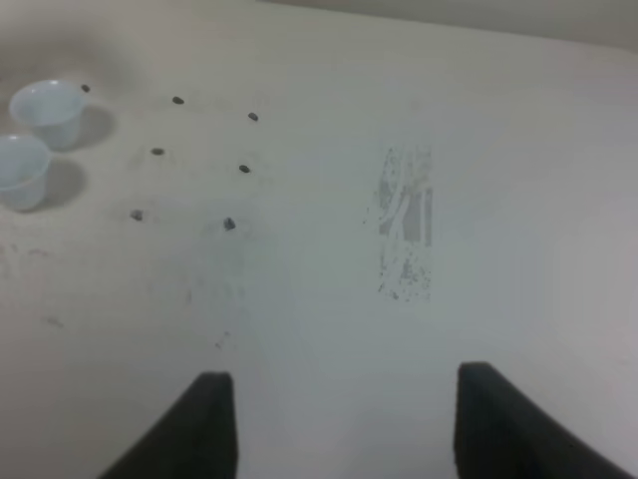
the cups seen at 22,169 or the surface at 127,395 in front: surface at 127,395
